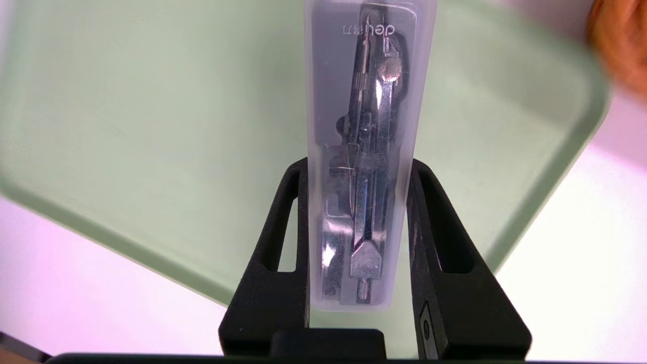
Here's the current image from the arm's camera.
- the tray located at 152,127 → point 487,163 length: 9.4 in.
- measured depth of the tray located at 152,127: 9.4 in.
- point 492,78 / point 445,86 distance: 1.2 in.
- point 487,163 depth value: 8.8 in.
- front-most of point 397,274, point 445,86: Point 445,86.
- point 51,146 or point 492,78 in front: Point 492,78.
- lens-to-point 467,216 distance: 9.1 in.
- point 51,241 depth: 10.6 in.
